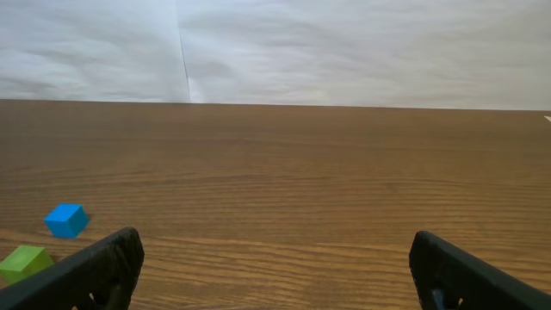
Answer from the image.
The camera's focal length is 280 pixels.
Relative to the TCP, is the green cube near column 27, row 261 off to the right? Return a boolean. False
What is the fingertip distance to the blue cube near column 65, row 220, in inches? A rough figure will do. 12
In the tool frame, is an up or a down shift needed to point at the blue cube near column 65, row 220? down
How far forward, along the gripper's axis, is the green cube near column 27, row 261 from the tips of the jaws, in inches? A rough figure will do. 4
